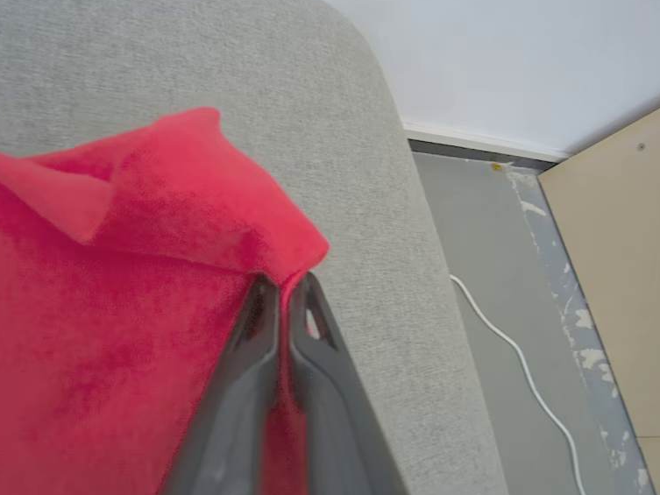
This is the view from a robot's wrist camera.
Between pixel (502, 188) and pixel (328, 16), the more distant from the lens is pixel (502, 188).
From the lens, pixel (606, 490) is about 30.0 inches away.
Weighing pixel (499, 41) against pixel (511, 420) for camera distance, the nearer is pixel (499, 41).
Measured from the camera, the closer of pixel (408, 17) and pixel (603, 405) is pixel (408, 17).
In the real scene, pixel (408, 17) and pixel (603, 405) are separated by 31.5 inches, point to point.
